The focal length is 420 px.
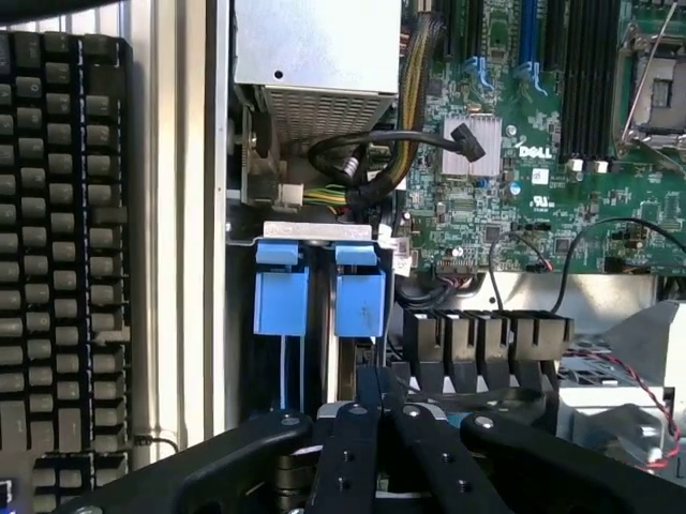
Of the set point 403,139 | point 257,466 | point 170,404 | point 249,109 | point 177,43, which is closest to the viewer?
point 257,466

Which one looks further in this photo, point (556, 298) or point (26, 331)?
point (556, 298)

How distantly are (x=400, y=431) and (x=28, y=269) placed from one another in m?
0.290

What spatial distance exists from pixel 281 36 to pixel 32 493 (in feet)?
1.154

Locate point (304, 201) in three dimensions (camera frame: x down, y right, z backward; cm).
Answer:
(-3.3, -2.1, -23.3)

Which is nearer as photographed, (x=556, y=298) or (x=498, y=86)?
(x=498, y=86)

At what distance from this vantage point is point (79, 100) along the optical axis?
0.275 metres

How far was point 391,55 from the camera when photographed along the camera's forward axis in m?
0.161

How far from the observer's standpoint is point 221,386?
0.164m

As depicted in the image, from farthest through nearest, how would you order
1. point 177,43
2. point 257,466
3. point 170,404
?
point 170,404
point 177,43
point 257,466

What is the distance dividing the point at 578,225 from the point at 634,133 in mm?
83

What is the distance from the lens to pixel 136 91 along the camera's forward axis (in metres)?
0.305

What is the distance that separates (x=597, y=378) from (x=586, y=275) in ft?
0.351

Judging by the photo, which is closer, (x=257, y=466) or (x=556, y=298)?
(x=257, y=466)

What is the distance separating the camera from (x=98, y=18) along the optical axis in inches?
11.77

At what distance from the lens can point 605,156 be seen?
12.56 inches

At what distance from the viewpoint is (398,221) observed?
264mm

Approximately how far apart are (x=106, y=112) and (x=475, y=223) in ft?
0.887

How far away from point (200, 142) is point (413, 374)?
0.222 meters

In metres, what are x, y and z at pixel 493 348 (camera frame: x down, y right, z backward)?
(0.052, 0.091, -0.253)

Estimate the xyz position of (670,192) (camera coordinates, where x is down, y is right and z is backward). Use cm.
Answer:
(-5.7, 26.8, -34.1)

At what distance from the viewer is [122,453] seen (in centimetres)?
30.9

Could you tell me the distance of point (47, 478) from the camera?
294 mm
